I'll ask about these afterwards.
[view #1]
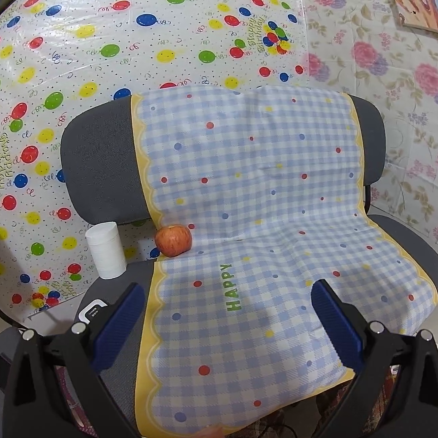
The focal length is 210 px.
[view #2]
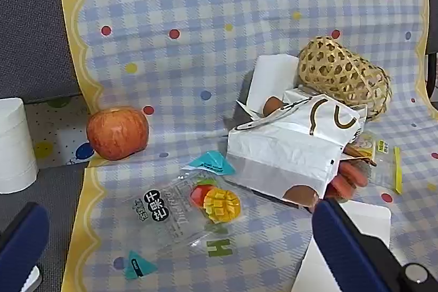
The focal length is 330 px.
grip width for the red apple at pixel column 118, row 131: 8 centimeters
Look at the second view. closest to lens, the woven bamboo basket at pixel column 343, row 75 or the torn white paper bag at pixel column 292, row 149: The torn white paper bag
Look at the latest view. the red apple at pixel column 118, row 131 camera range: 41 centimeters
